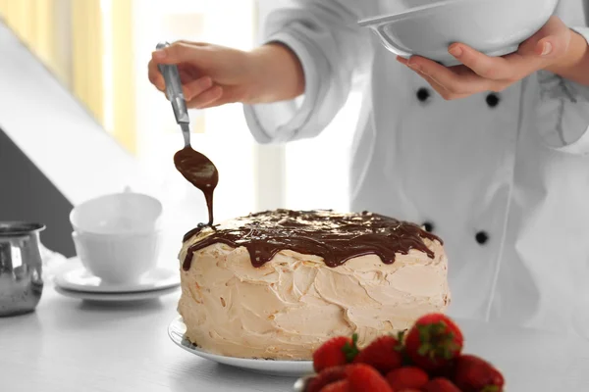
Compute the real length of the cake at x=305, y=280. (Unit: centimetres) Approximately 23.8 centimeters
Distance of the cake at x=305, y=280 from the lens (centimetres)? Approximately 103.3 centimeters
